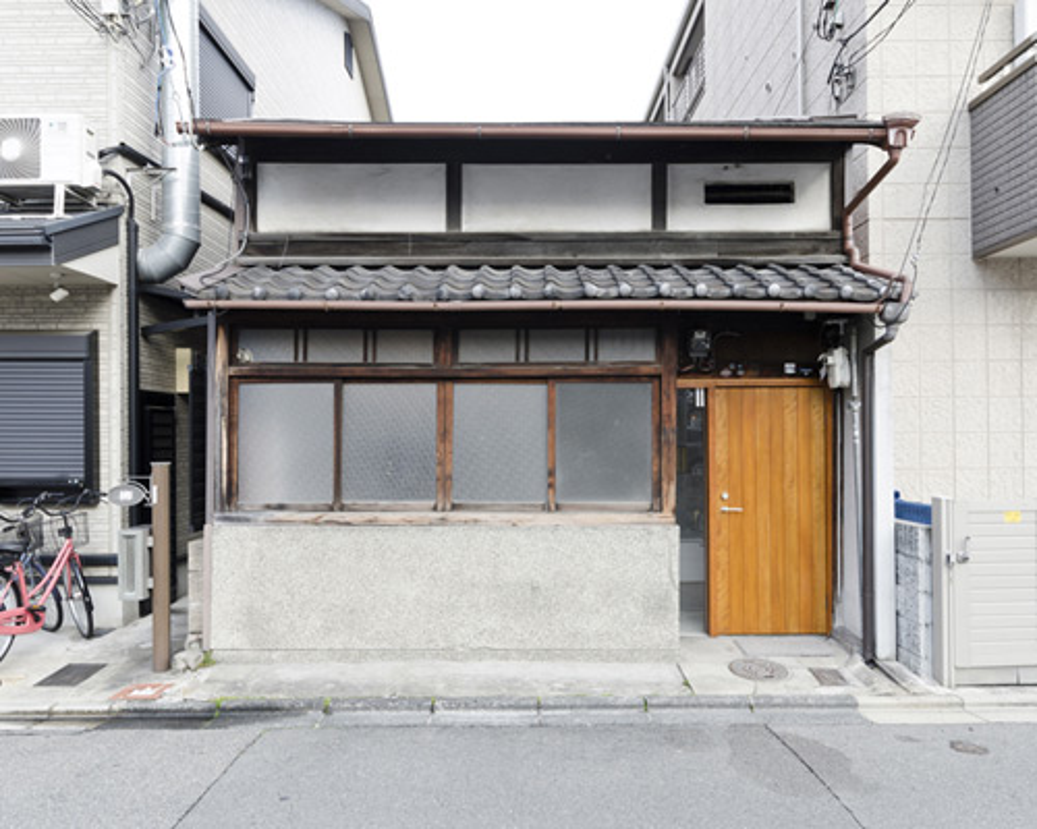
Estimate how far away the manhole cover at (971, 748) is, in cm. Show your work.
Endpoints: (949, 744), (988, 751)
Actual size ≈ 28.5 cm
Apparent size = √((988 - 949)² + (751 - 744)²) = 40 px
Focal length ≈ 630 px
Depth = focal length · actual size / apparent size = 630 · 28.5 / 40 = 448.9 cm
